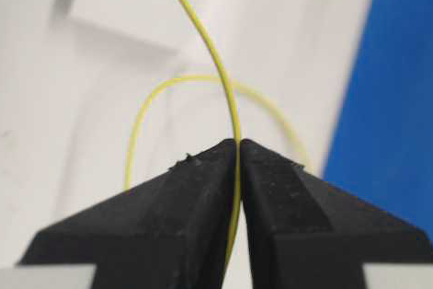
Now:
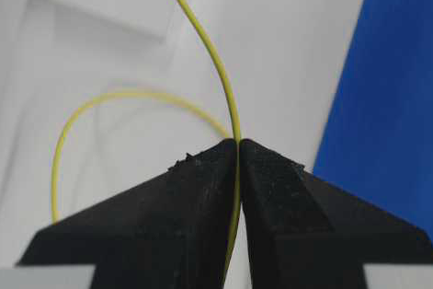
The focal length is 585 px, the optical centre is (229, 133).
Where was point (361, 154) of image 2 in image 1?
[368, 156]
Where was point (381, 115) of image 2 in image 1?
[387, 119]
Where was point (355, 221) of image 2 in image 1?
on the gripper
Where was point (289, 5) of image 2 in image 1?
[299, 14]
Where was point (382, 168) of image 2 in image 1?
[389, 170]
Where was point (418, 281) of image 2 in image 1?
on the gripper
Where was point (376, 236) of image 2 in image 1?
on the gripper
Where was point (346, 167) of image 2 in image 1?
[353, 168]
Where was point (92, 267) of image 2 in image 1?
on the gripper
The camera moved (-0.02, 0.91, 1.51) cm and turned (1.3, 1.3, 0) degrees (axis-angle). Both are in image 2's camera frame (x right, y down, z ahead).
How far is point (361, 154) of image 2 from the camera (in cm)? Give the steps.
Same point in image 1: (368, 156)
Lens distortion: small
Corrected for the turn = (368, 156) rotated by (-1.3, -1.3, 0) degrees = (354, 169)
Disparity in y = 169 − 154 = 15 px
Pixels from centre = 169 − 133 = 36 px
Depth = (focal length × move down − pixels from centre × move ahead) / disparity = (585 × 0.91 − 36 × 1.51) / 15 = (532.35 − 54.36) / 15 = 477.99 / 15 = 31.9 cm
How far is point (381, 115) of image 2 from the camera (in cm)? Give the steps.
Same point in image 1: (387, 119)
Lens distortion: small
Corrected for the turn = (387, 119) rotated by (-1.3, -1.3, 0) degrees = (373, 132)
Disparity in y = 132 − 115 = 17 px
Pixels from centre = 132 − 133 = -1 px
Depth = (focal length × move down − pixels from centre × move ahead) / disparity = (585 × 0.91 − (-1) × 1.51) / 17 = (532.35 − (-1.51)) / 17 = 533.86 / 17 = 31.4 cm
